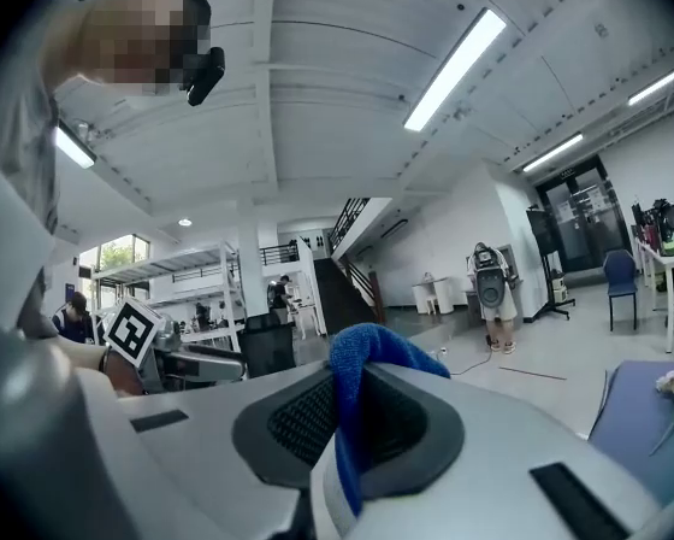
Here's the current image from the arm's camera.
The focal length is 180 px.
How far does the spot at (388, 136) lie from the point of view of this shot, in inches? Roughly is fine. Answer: 77 in
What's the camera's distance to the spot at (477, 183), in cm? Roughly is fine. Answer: 259 cm
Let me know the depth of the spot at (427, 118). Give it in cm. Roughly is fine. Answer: 125 cm
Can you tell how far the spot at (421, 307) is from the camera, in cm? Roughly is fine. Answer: 405 cm
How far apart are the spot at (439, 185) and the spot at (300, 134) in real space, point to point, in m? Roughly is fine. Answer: 2.86 m
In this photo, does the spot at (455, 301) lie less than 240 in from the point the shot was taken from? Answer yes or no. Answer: Yes
